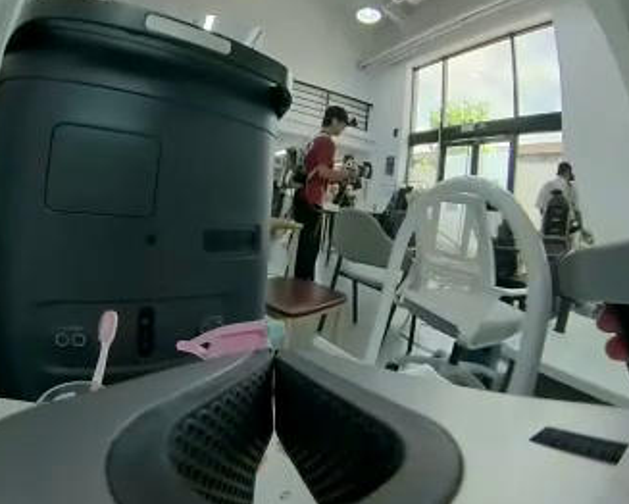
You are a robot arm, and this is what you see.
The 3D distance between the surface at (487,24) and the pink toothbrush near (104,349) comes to 6.77 metres.
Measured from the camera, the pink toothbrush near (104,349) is 0.25 metres away.
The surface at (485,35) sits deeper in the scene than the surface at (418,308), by 3.07 metres.
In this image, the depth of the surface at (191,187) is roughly 0.43 metres.
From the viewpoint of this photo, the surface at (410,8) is 5.02 metres away.
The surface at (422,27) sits 4.94 metres from the camera.
